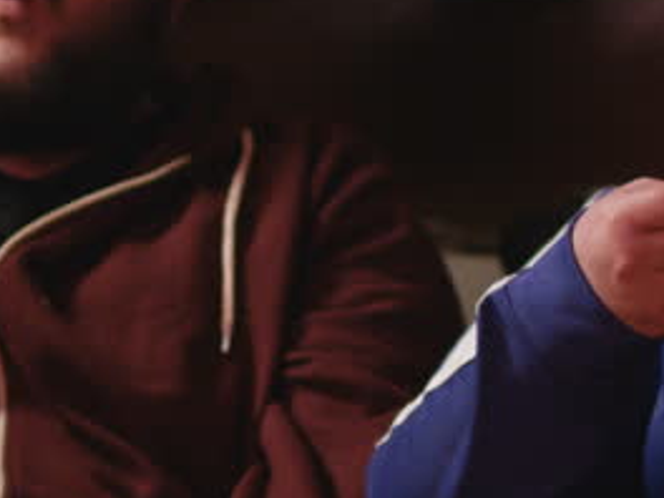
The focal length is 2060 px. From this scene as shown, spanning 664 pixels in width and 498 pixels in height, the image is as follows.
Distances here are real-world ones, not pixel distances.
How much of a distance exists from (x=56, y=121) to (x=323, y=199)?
0.84 ft

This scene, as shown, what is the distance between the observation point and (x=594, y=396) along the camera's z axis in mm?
1425

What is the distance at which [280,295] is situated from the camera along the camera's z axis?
1.81 metres

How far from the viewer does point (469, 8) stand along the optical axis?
118 inches

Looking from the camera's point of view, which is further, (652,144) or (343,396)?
(652,144)

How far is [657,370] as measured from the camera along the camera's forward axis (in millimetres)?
1646

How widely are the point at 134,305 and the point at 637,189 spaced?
1.99 feet

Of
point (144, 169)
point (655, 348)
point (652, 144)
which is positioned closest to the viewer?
point (655, 348)

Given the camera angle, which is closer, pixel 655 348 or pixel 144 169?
pixel 655 348

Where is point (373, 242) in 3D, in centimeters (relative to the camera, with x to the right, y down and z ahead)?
(4, -1, 190)

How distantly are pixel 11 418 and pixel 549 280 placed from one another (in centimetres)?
57

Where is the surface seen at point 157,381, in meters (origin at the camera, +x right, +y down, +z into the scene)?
(-0.15, 0.11, 1.76)

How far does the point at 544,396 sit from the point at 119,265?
526 mm

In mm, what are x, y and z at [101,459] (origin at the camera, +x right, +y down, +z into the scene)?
(-198, 180, 1755)

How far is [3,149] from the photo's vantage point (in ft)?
6.27

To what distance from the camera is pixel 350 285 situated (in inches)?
72.9

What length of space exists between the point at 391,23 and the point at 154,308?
131 centimetres

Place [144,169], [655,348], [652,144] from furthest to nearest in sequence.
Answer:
[652,144] > [144,169] > [655,348]

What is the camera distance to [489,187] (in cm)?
301

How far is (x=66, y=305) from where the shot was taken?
1813 mm

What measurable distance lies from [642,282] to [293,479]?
0.44 metres

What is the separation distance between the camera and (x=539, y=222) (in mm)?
2282
